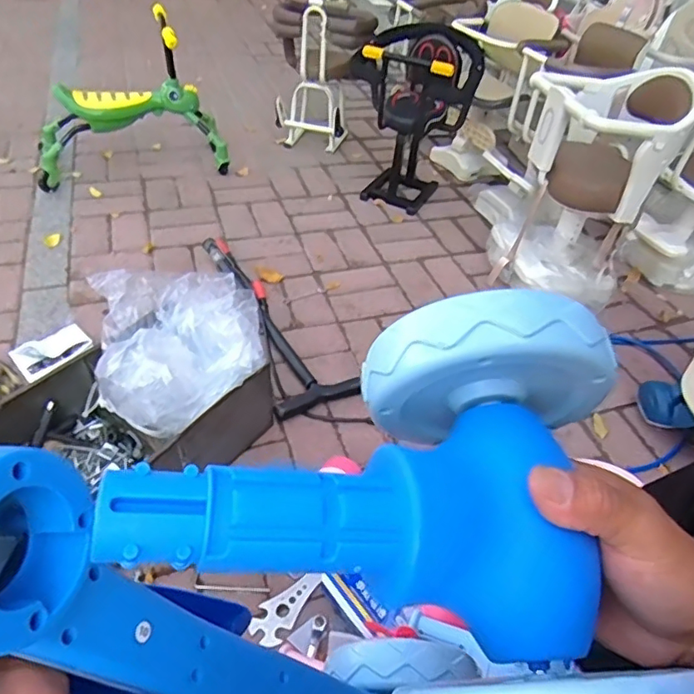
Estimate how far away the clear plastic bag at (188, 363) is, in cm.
94.7
